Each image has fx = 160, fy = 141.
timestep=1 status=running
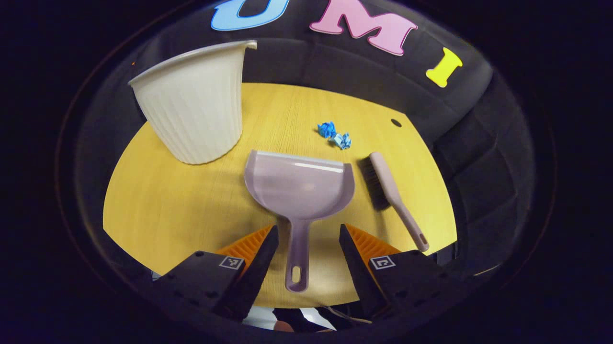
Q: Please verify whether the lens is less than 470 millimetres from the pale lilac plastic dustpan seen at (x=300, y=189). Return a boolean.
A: True
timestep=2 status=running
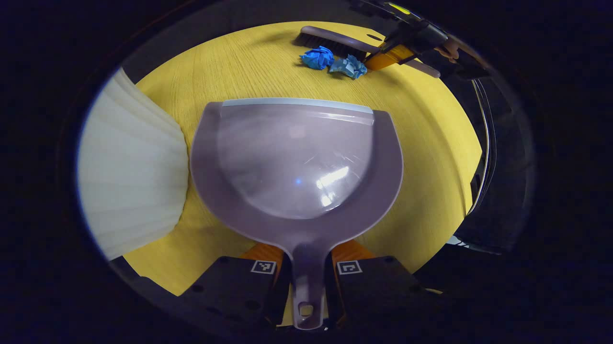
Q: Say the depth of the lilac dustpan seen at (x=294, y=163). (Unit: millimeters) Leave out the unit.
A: 144
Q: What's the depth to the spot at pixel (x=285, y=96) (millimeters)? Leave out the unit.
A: 158
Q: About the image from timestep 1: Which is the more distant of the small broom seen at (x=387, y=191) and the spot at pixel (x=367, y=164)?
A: spot at pixel (x=367, y=164)
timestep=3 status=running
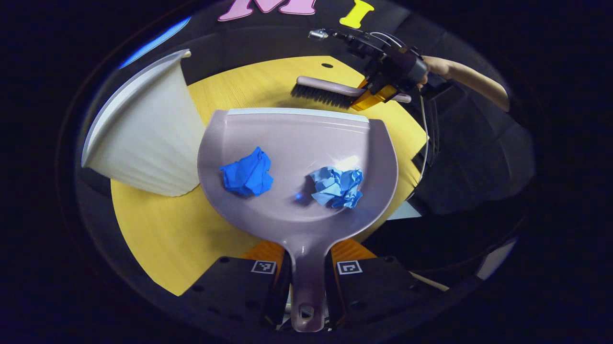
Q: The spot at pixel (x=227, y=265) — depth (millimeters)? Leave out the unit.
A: 67
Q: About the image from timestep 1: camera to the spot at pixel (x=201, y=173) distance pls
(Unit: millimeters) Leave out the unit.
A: 239
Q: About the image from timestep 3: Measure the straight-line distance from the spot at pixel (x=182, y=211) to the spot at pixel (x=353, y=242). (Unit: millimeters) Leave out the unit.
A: 316
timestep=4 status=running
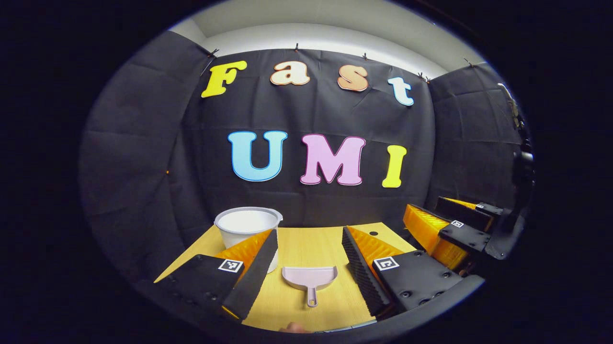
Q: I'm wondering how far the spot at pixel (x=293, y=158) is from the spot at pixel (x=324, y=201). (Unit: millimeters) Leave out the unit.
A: 297
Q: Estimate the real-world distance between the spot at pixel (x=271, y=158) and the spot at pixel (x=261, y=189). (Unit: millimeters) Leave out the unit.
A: 188
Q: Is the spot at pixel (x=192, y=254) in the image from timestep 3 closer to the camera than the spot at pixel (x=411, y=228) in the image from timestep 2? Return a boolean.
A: False
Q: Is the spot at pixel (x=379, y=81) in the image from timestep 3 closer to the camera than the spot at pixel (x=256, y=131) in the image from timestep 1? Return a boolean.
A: True
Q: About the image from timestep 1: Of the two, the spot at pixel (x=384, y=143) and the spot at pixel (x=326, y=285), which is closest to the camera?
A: spot at pixel (x=326, y=285)
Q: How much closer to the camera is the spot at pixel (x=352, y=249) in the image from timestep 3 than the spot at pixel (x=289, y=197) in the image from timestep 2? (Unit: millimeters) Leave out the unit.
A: 41
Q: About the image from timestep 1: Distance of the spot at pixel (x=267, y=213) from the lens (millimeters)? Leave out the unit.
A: 226
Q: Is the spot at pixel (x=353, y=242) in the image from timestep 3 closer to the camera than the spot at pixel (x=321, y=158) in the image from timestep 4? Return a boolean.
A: True
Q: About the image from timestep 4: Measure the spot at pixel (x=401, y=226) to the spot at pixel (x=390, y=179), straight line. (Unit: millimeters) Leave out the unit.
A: 392
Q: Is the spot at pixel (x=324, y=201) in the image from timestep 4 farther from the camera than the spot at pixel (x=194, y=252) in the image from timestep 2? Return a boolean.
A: True
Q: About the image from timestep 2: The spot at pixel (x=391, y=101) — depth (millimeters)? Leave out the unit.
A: 174
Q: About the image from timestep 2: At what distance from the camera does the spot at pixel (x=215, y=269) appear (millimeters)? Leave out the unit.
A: 61
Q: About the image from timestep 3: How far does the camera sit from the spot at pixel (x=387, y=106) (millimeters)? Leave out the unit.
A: 411
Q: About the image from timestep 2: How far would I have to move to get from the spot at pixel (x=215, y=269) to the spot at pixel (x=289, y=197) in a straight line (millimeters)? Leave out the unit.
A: 95
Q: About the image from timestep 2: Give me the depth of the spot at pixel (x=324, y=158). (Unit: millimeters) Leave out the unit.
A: 148
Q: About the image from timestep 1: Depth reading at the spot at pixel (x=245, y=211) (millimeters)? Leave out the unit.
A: 221
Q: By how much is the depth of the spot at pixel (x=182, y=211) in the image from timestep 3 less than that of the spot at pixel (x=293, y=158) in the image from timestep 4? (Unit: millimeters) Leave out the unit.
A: 509
